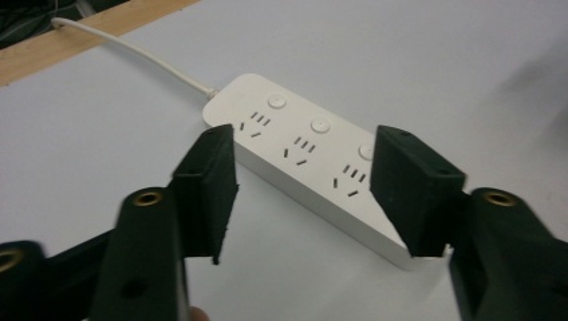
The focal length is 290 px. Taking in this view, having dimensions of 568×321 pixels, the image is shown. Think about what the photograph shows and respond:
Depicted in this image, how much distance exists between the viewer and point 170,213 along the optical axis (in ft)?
0.227

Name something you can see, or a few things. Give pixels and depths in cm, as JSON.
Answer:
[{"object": "strip", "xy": [302, 150], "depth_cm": 21.7}]

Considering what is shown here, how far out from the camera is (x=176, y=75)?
0.902 ft

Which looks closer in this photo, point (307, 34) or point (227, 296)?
point (227, 296)

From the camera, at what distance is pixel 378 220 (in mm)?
188

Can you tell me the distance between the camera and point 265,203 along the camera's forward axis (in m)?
0.228

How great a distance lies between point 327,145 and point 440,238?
14.1 cm

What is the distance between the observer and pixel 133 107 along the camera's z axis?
0.925 ft

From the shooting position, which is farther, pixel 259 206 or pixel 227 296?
pixel 259 206

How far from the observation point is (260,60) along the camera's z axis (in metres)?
0.316

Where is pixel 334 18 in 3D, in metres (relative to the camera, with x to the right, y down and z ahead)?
(0.062, -0.176, 0.357)

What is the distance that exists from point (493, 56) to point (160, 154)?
14.28 inches

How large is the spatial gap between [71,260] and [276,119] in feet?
0.586

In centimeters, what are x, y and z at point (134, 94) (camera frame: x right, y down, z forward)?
(-15.0, -6.7, 29.1)

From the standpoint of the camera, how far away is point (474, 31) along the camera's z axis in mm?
342

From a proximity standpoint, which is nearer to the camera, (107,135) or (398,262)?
(398,262)

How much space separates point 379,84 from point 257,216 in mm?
183

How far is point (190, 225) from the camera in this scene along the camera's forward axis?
81mm
